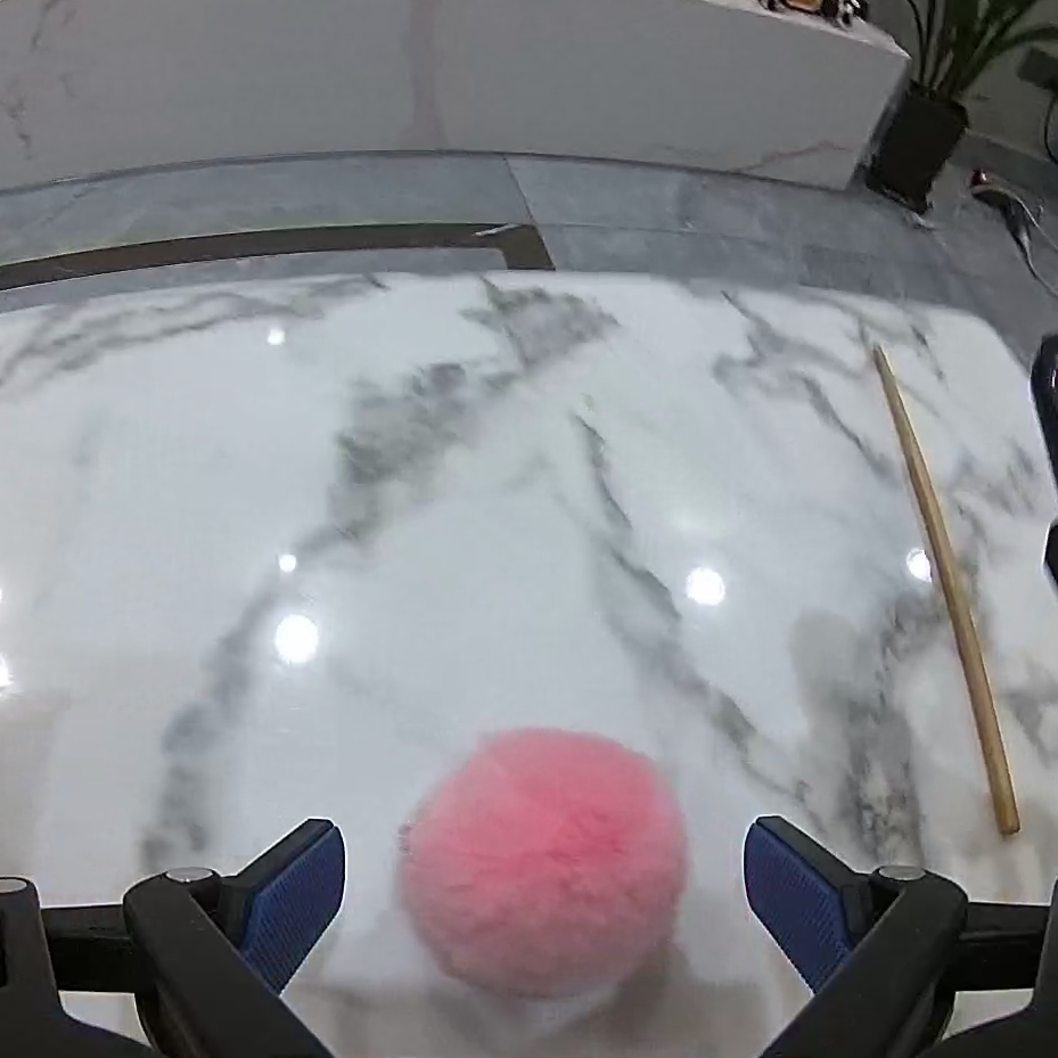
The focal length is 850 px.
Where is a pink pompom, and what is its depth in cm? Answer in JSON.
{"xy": [542, 871], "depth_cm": 16.3}
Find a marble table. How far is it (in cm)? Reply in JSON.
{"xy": [432, 510], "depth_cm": 25.8}
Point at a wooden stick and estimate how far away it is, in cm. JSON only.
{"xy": [944, 579], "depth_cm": 28.9}
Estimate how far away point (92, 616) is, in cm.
21.6
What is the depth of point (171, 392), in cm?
26.1
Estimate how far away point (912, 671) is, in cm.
26.6
